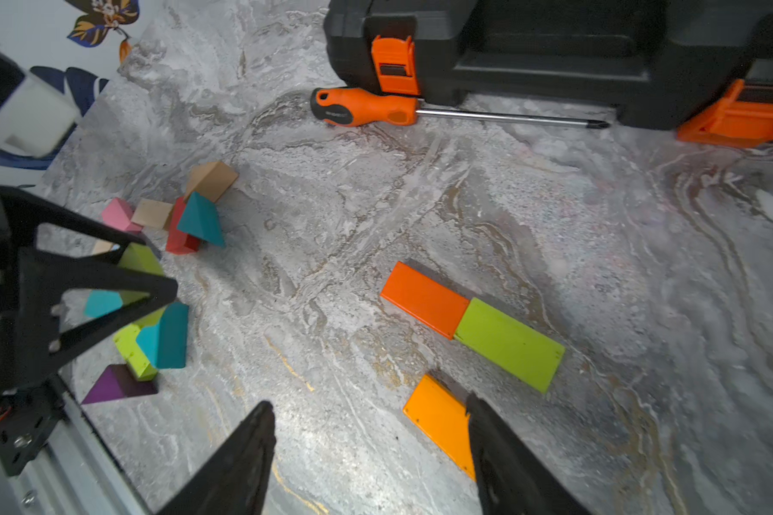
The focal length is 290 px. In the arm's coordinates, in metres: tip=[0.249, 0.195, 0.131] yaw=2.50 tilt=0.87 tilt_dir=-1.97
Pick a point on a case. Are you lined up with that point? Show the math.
Case: at (555, 53)
Spot straight below the gripper: (419, 396)
Error right in the picture ~ 0.116 m
Error up in the picture ~ 0.219 m
Picture right, in the arm's axes = (cos(yaw), sin(yaw)) = (cos(2.50), sin(2.50)) = (-0.801, 0.598)
Picture up, in the arm's axes = (-sin(yaw), cos(yaw)) = (-0.598, -0.801)
Move = error right * picture right + error up * picture up = 0.116 * (-0.801, 0.598) + 0.219 * (-0.598, -0.801) = (-0.224, -0.106) m
Target = tip + move = (0.249, 0.195) + (-0.224, -0.106) = (0.025, 0.089) m
Length of the move = sqrt((-0.224)**2 + (-0.106)**2) = 0.248 m
Lined up (within 0.02 m)? 0.248 >= 0.02, so no
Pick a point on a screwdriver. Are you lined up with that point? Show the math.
Screwdriver: at (367, 108)
Spot straight below the gripper: (419, 396)
Error right in the picture ~ -0.035 m
Error up in the picture ~ 0.229 m
Picture right, in the arm's axes = (cos(yaw), sin(yaw)) = (cos(2.50), sin(2.50)) = (-0.801, 0.598)
Picture up, in the arm's axes = (-sin(yaw), cos(yaw)) = (-0.598, -0.801)
Move = error right * picture right + error up * picture up = -0.035 * (-0.801, 0.598) + 0.229 * (-0.598, -0.801) = (-0.109, -0.204) m
Target = tip + move = (0.249, 0.195) + (-0.109, -0.204) = (0.140, -0.009) m
Length of the move = sqrt((-0.109)**2 + (-0.204)**2) = 0.231 m
Lined up (within 0.02 m)? 0.231 >= 0.02, so no
